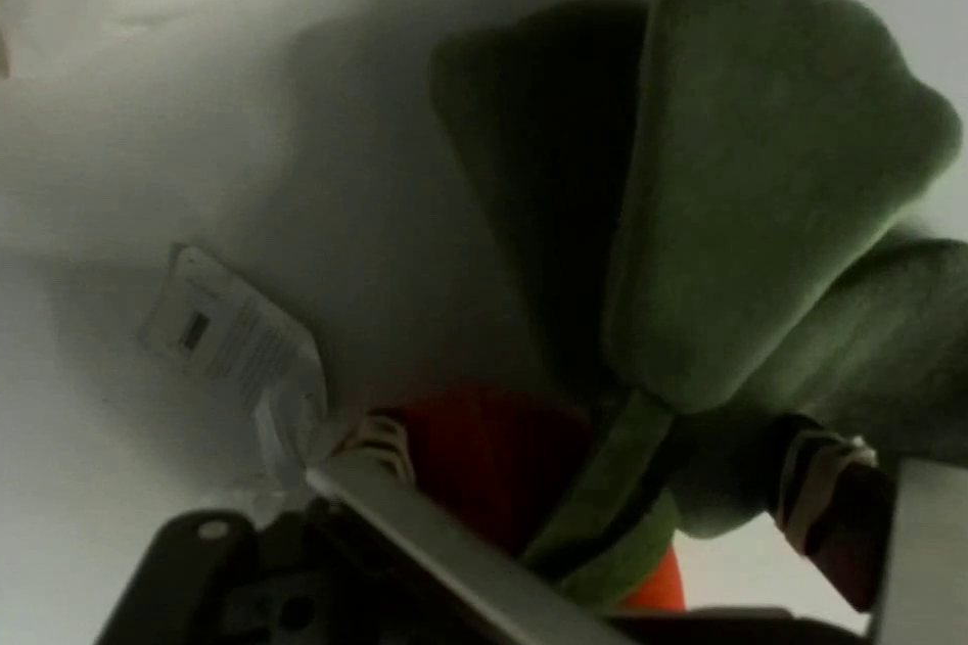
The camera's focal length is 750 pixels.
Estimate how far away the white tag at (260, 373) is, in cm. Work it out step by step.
Real size ~ 5.6 cm
Edges: (168, 276), (315, 431)
Size in the image = sqrt((315 - 168)**2 + (431 - 276)**2) = 214 px
Depth = focal length * real size / size in the image = 750 * 5.6 / 214 = 19.6 cm
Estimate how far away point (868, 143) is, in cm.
11.9
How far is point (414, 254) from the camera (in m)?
0.178
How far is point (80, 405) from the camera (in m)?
0.216
